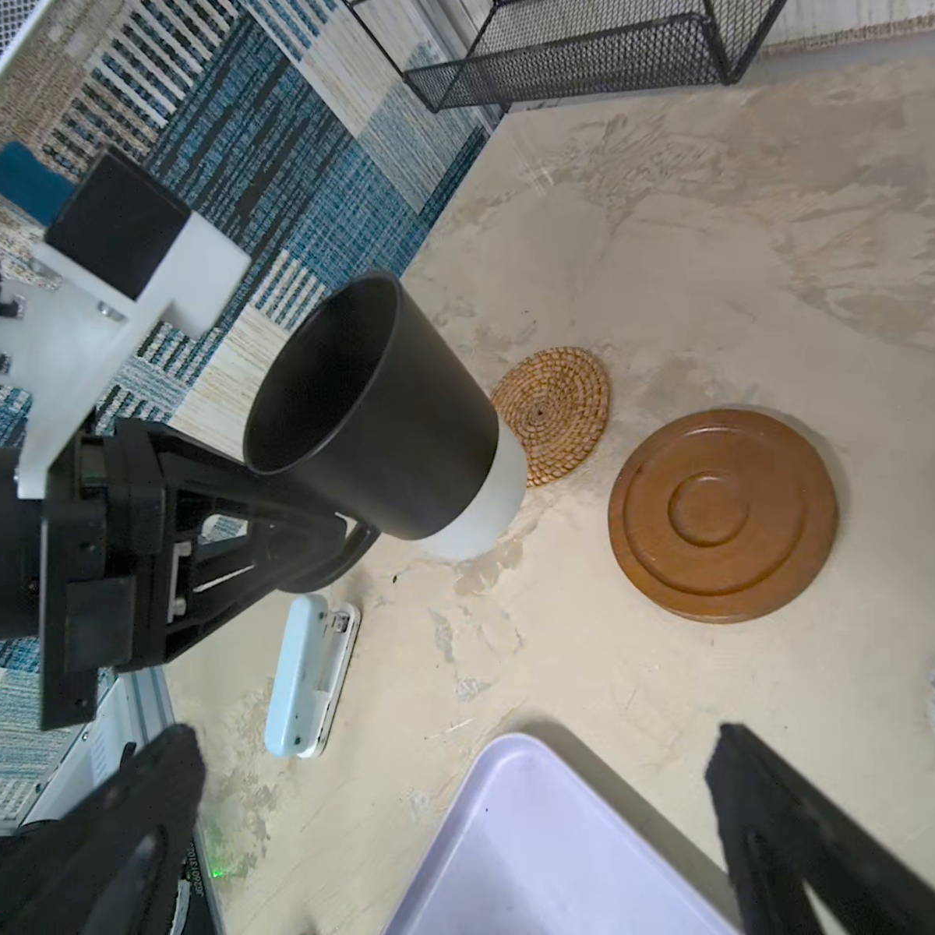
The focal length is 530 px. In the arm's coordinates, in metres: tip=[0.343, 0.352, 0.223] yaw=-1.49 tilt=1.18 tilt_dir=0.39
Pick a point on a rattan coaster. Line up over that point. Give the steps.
Rattan coaster: at (550, 397)
Going straight down, the gripper lands at: (730, 812)
Gap right in the image ≈ -0.052 m
Gap up in the image ≈ 0.242 m
Image right, in the arm's axes = (cos(yaw), sin(yaw)) = (cos(-1.49), sin(-1.49)) = (0.081, -0.997)
Image up, in the arm's axes = (-sin(yaw), cos(yaw)) = (0.997, 0.081)
Move = gap right × image right + gap up × image up = -0.052 × (0.081, -0.997) + 0.242 × (0.997, 0.081) = (0.237, 0.071) m
Target = tip + move = (0.343, 0.352) + (0.237, 0.071) = (0.580, 0.423) m
Distance to move = √(0.237² + 0.071²) = 0.247 m
Already lined up (within 0.02 m)? 0.247 ≥ 0.02, so no
